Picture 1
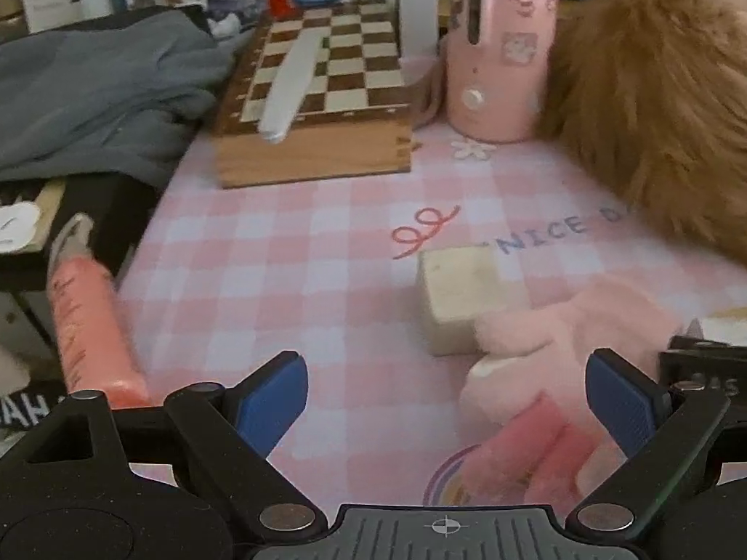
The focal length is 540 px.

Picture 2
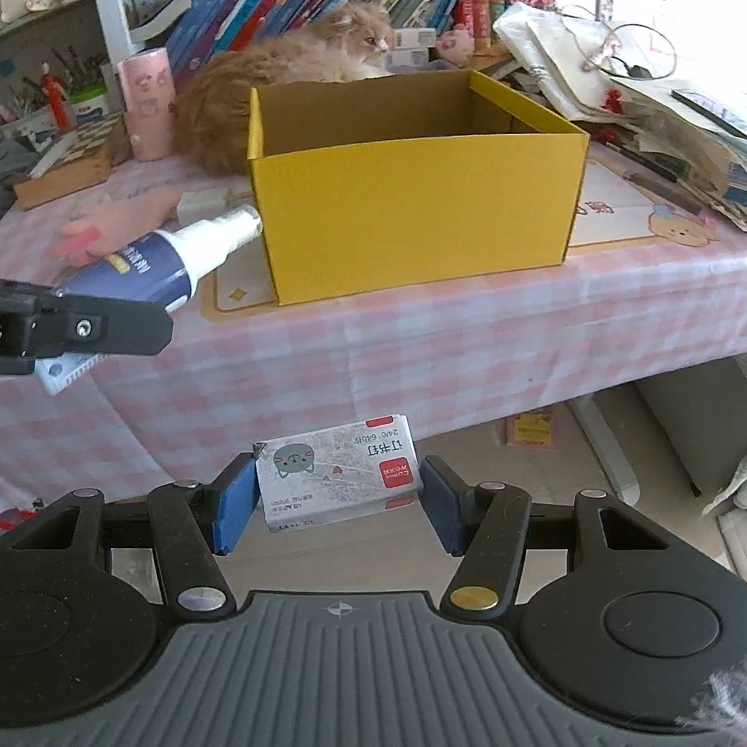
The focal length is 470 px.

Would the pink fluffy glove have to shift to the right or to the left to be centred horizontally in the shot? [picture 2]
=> right
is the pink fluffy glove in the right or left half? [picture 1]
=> right
